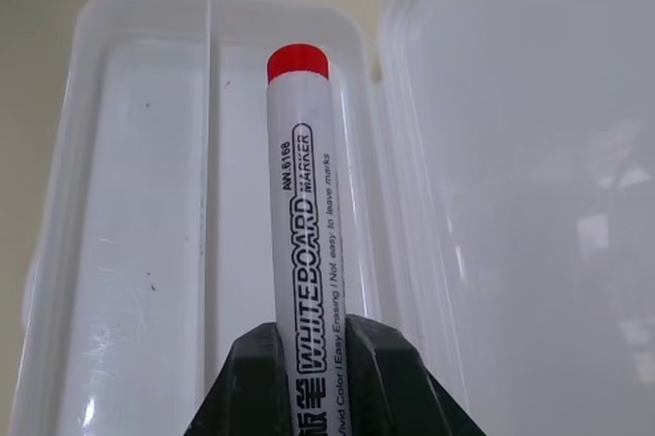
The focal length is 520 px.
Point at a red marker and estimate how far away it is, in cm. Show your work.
Pixel: (303, 213)
Endpoints: (276, 324), (344, 320)
Size in pixels = sqrt((344 - 276)^2 + (324 - 320)^2) = 68 px
Physical size ≈ 1.2 cm
Distance from the camera = focal length * physical size / size in pixels = 520 * 1.2 / 68 = 9.2 cm
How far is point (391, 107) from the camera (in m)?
0.158
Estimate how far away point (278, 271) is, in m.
0.094
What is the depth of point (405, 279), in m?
0.137
